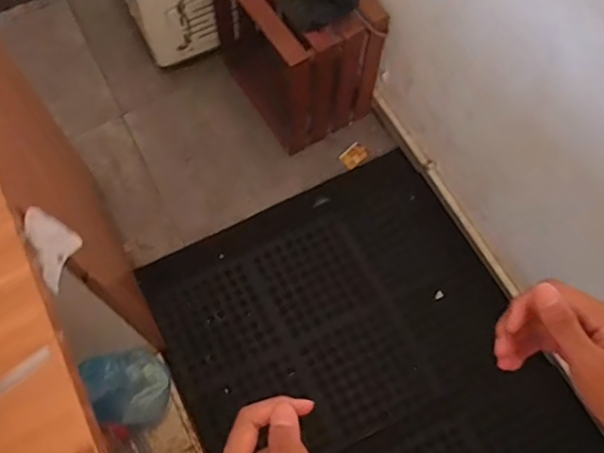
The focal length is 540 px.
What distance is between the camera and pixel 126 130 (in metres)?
1.789

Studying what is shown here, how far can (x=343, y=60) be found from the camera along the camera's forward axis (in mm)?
1641

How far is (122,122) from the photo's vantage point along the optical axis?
180.1cm

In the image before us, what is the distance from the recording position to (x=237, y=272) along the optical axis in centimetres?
156.5

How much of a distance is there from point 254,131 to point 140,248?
531 millimetres

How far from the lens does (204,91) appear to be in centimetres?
183.2

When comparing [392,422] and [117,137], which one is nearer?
[392,422]

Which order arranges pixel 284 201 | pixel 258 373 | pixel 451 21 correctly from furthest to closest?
pixel 284 201 → pixel 258 373 → pixel 451 21

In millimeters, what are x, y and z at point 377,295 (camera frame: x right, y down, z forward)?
(213, 205, 1595)

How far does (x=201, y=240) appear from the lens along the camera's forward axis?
1.629m

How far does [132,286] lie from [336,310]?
0.585 metres

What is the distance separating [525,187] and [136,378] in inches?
39.74

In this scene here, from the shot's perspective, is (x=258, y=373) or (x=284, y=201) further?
(x=284, y=201)

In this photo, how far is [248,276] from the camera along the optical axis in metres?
1.567

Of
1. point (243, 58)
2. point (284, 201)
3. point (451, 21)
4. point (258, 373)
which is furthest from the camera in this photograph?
point (243, 58)

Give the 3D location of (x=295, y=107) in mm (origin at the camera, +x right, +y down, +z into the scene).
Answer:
(-24, -354, 1672)

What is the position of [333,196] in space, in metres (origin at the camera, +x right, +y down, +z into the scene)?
(0.091, -0.086, 1.686)

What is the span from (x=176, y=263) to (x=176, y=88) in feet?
2.150

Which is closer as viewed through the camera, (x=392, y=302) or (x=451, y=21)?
(x=451, y=21)

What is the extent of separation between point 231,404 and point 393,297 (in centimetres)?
55.3

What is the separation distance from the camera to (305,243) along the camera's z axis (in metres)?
1.627

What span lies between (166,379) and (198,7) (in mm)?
1146

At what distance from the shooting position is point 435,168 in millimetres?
1610
